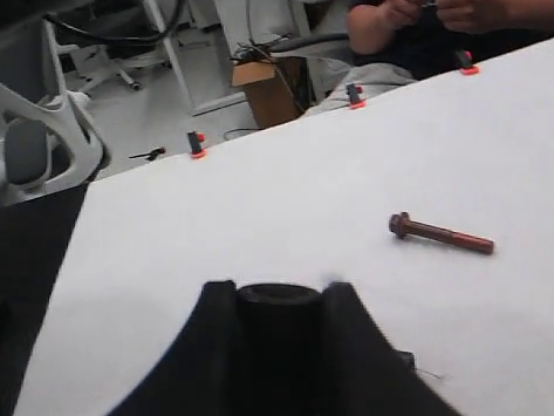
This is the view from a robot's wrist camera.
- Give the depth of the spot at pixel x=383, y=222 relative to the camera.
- 44.1 cm
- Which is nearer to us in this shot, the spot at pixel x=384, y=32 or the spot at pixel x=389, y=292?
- the spot at pixel x=389, y=292
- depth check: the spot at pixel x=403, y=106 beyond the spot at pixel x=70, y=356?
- yes
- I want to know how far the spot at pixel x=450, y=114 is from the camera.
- 56.7 cm
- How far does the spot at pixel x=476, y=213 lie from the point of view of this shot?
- 41.9 cm
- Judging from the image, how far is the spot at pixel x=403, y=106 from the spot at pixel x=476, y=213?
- 22.3 cm
